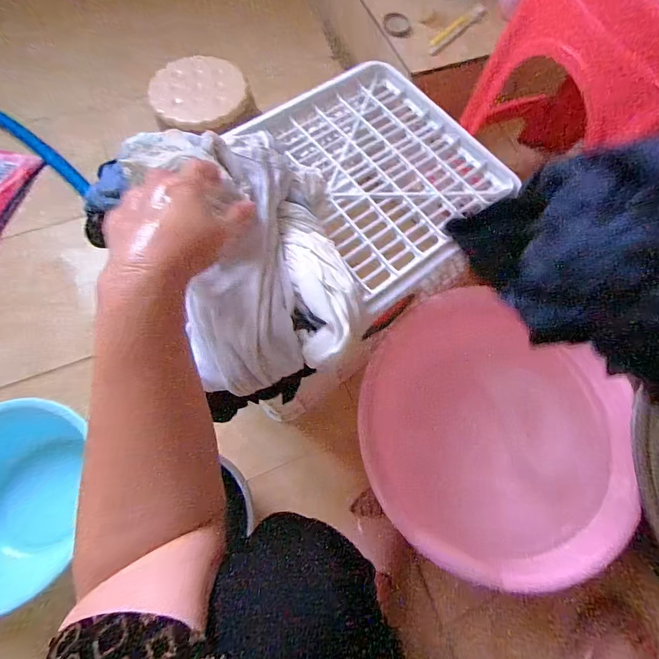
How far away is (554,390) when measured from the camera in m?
0.56

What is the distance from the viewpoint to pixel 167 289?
234 millimetres

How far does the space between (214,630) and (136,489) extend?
0.284 ft

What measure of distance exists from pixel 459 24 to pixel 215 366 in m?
0.90

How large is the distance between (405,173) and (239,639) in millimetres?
513

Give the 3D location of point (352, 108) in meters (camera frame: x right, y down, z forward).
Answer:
(0.036, -0.345, 0.553)

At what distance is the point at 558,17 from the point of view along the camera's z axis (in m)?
0.41

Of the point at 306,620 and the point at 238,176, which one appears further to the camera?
the point at 238,176

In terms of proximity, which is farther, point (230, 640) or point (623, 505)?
point (623, 505)

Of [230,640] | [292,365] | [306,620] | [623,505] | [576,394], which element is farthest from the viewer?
[576,394]

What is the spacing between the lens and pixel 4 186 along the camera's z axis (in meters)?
0.81

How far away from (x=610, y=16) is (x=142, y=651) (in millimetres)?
643

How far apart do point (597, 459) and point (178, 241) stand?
623 millimetres

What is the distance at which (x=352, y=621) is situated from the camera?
26.4 centimetres

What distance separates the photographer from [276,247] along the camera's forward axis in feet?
1.29

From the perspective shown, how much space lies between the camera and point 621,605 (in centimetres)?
51.4

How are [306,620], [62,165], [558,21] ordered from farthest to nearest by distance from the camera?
[62,165], [558,21], [306,620]

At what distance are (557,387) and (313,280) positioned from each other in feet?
1.49

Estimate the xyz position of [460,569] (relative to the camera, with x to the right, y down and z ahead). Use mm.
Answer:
(162, 293, 453)

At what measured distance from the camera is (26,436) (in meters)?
0.66

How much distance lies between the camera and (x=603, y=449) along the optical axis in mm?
522

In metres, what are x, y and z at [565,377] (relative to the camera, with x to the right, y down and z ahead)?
(0.379, 0.077, 0.558)

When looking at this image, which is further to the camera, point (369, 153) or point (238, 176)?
point (369, 153)
